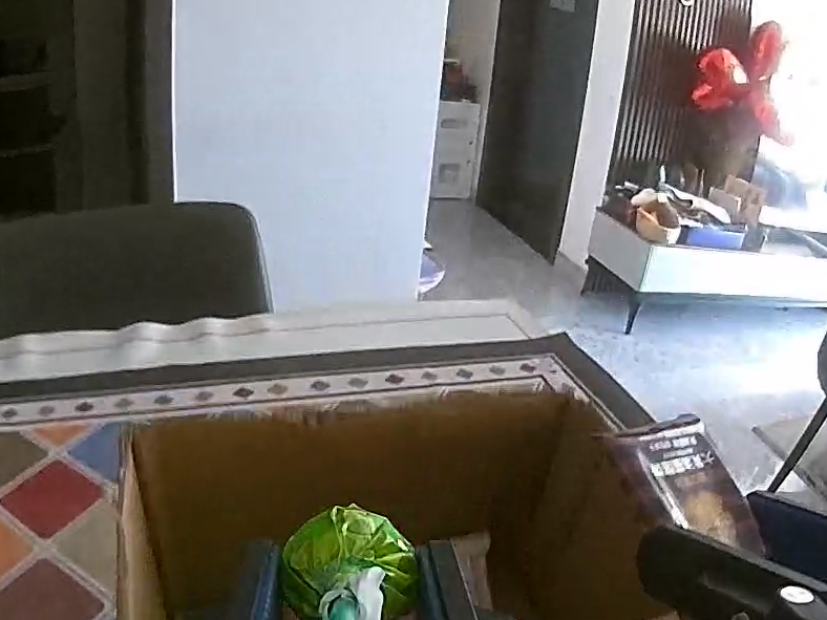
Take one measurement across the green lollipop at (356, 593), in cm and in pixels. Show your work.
True size ≈ 2.3 cm
Edge pixels: (297, 614), (417, 573)
Size in pixels = sqrt((417 - 297)^2 + (614 - 573)^2) = 127 px
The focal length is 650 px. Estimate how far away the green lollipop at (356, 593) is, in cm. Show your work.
Depth = focal length * true size / size in pixels = 650 * 2.3 / 127 = 11.8 cm
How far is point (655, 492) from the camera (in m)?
0.146
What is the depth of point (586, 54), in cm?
250.4
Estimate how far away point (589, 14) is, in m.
2.414
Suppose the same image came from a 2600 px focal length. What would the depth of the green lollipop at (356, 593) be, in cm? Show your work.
Depth = focal length * true size / size in pixels = 2600 * 2.3 / 127 = 47.1 cm
